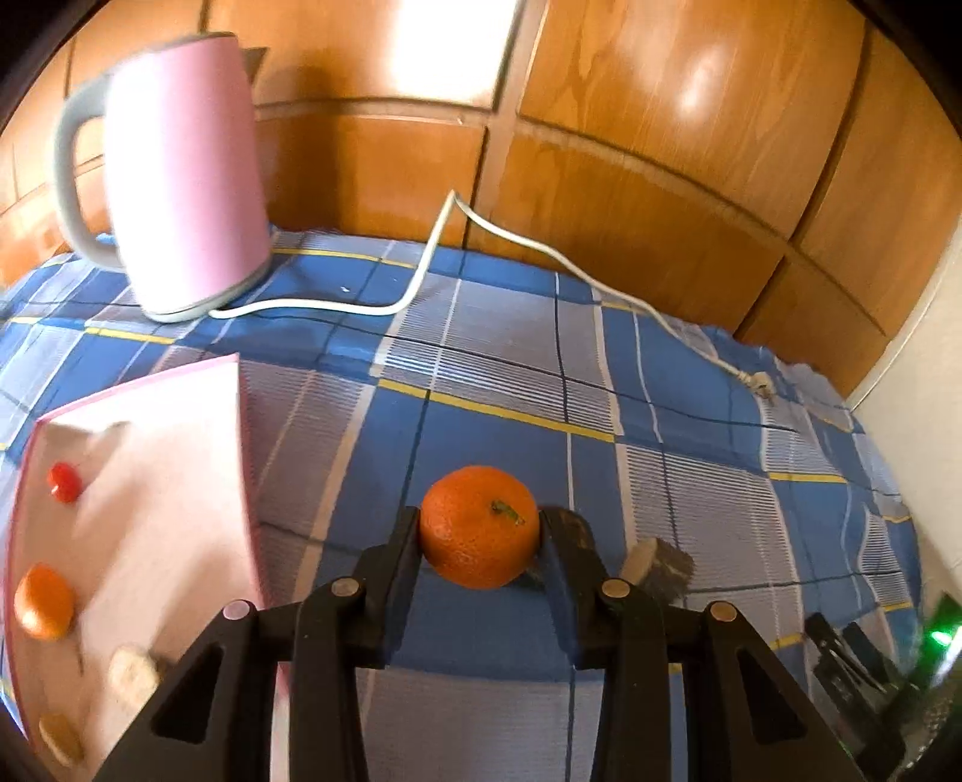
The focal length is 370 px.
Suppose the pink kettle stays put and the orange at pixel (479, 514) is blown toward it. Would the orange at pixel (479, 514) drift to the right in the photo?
no
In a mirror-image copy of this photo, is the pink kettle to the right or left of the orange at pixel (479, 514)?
right
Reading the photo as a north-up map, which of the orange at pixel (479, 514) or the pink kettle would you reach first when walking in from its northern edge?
the pink kettle
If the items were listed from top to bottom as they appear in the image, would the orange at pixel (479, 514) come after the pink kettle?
yes
